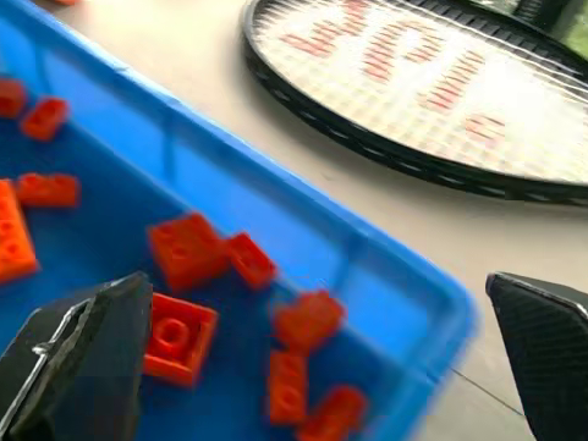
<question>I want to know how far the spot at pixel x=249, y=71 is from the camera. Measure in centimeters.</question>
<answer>36.9</answer>
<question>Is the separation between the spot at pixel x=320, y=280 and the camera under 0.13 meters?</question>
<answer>no</answer>
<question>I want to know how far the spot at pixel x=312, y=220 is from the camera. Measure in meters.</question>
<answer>0.210</answer>
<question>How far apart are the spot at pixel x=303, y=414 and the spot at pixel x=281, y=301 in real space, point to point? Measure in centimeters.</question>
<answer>5.8</answer>
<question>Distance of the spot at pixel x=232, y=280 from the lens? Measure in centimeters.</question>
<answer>23.5</answer>
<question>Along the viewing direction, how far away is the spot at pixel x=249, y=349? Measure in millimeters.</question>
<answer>210</answer>
